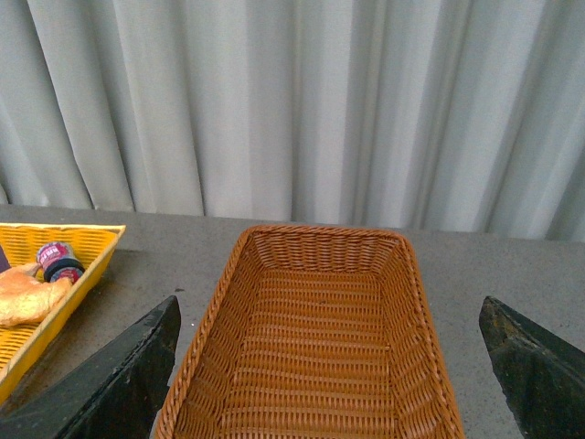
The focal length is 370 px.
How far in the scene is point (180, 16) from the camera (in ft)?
1.784

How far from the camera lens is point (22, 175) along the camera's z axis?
70.5 cm

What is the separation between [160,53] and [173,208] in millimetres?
280

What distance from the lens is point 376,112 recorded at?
617 mm

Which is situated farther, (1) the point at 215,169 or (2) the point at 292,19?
(1) the point at 215,169

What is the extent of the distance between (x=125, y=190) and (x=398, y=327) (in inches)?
21.99

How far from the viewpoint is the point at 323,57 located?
55.4cm

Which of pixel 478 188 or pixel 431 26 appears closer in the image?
pixel 431 26

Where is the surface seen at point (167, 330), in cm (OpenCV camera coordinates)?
(-3.1, 2.6, 8.9)

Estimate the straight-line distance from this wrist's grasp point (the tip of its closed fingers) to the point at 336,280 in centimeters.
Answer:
42.8

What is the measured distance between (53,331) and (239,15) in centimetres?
47.9

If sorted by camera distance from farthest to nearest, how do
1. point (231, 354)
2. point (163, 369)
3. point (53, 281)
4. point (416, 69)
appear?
point (416, 69), point (53, 281), point (231, 354), point (163, 369)

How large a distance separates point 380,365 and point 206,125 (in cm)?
47.4

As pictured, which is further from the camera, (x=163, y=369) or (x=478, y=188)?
(x=478, y=188)

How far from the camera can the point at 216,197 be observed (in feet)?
2.297

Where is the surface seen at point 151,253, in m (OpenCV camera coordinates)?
(-0.234, 0.049, 0.600)

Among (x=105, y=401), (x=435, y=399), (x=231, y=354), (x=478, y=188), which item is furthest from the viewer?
(x=478, y=188)

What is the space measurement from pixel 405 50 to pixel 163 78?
376 millimetres

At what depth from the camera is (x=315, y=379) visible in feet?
1.253

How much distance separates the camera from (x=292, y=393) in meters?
0.367

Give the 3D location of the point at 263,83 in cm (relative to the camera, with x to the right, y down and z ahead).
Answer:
(-4.5, -21.7, 56.2)

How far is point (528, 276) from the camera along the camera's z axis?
55.5 centimetres

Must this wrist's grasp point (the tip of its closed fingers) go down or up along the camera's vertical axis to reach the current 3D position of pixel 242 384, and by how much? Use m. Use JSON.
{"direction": "down", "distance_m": 0.144}

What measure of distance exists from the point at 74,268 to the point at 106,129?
0.264m

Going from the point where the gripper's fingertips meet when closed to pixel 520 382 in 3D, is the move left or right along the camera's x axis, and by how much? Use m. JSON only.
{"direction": "right", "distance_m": 0.036}

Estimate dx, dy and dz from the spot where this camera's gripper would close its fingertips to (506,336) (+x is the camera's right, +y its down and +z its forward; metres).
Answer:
(0.041, 0.003, -0.018)

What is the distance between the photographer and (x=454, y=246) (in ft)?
2.062
